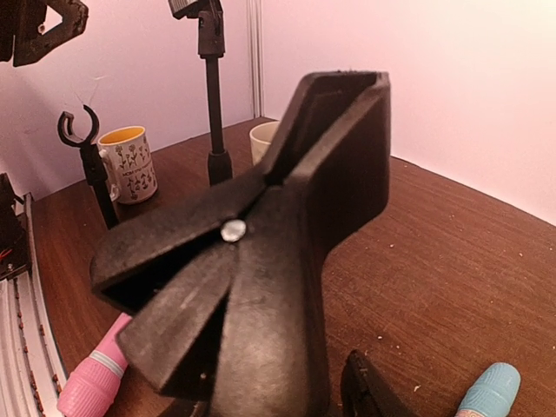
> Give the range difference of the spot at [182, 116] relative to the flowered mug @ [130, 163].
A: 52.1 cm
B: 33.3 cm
B
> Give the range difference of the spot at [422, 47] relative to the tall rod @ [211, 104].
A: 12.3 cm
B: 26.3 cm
B
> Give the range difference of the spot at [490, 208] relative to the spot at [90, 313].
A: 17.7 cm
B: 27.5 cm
A
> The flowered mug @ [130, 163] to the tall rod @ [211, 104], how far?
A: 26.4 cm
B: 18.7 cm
A
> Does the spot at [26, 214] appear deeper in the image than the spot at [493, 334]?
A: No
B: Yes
B
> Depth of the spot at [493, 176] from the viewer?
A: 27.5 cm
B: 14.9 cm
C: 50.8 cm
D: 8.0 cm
C
